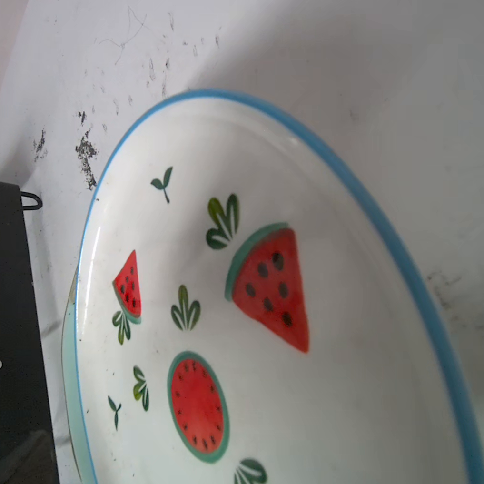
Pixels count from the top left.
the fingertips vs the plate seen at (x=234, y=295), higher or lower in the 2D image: Lower.
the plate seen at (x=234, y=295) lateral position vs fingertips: 1.1cm to the right.
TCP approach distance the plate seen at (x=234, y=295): 5.8cm.
